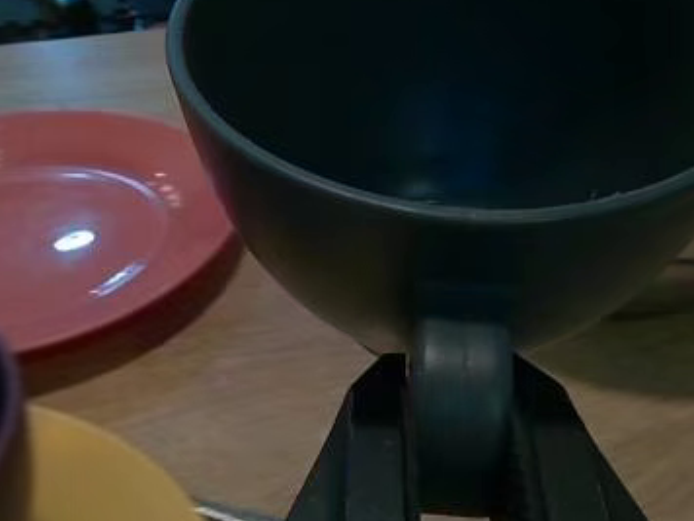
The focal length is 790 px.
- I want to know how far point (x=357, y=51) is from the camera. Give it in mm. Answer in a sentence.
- From the viewpoint of this photo, point (x=357, y=51) is 153 mm away.
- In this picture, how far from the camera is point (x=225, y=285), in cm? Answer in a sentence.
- Point (x=225, y=285) is at a depth of 32.8 cm.
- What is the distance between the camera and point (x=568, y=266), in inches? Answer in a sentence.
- Relative to the camera, point (x=568, y=266) sits at a depth of 3.5 in.
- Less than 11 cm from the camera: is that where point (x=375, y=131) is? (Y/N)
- N
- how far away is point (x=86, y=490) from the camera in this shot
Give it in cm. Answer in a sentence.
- Along the camera's viewing axis, point (x=86, y=490) is 21.3 cm out.
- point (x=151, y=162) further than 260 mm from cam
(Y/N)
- Y
